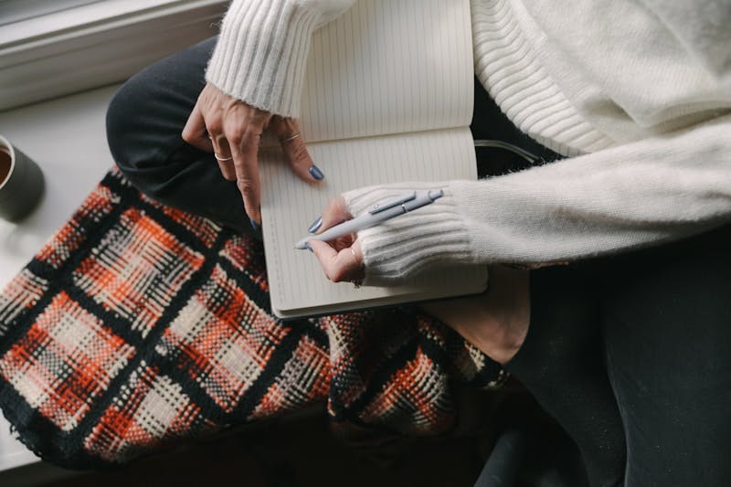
the pen clip estimated length	1.5 in
required jaw opening for the white ballpoint pen	0.5 in
the pen clip grasp width	0.2 in
depth at the white ballpoint pen	23.4 in
dist the white ballpoint pen seen at (376, 215) to the pen clip seen at (392, 203)	0.6 in
